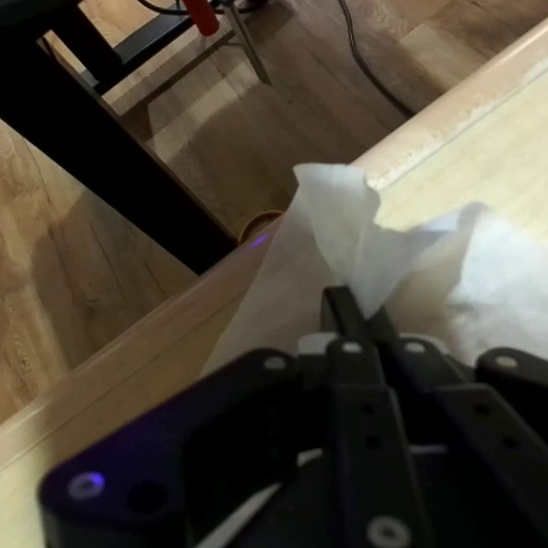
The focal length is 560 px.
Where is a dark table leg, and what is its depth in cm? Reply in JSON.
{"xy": [43, 100], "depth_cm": 54.2}
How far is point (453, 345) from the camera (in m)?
0.157
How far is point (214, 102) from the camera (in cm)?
134.7
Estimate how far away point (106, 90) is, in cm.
141.6
